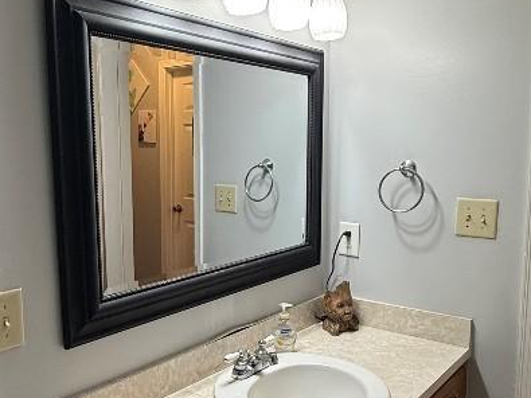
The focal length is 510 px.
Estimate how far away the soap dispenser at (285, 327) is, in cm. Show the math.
Edge pixels: (282, 303), (287, 352)
True span ≈ 15.6 cm
Span in the image = √((287 - 282)² + (352 - 303)²) = 49 px
Distance from the camera = focal length × true span / span in the image = 510 × 15.6 / 49 = 162.4 cm
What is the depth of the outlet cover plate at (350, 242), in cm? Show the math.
Edge pixels: (349, 221), (348, 258)
True span ≈ 13.5 cm
Span in the image = √((349 - 348)² + (258 - 221)²) = 37 px
Distance from the camera = focal length × true span / span in the image = 510 × 13.5 / 37 = 186.1 cm
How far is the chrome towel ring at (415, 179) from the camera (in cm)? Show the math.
Edge pixels: (403, 160), (403, 214)
True span ≈ 18.1 cm
Span in the image = 214 - 160 = 54 px
Distance from the camera = focal length × true span / span in the image = 510 × 18.1 / 54 = 170.9 cm
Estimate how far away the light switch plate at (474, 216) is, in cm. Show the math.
Edge pixels: (455, 219), (498, 219)
True span ≈ 13.5 cm
Span in the image = 498 - 455 = 43 px
Distance from the camera = focal length × true span / span in the image = 510 × 13.5 / 43 = 160.1 cm
